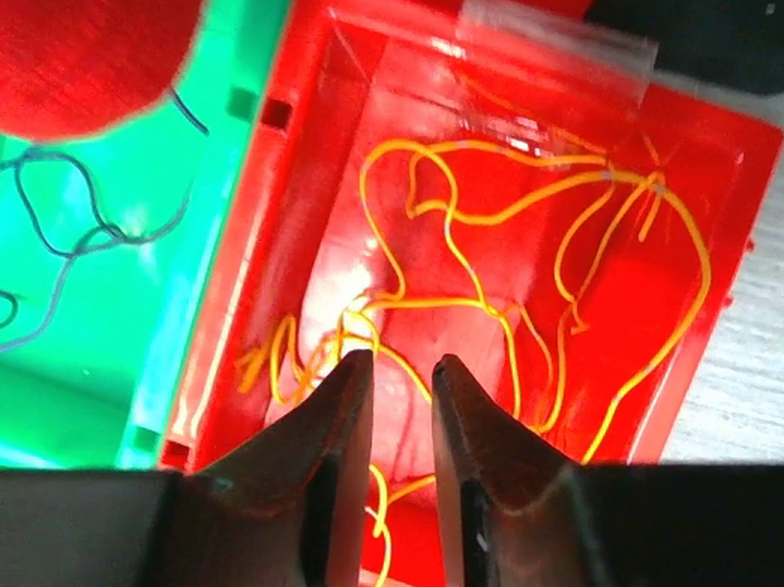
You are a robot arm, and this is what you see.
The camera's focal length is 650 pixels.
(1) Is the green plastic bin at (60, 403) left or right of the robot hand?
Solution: Left
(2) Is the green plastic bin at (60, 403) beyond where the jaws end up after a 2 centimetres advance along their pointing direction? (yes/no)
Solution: Yes
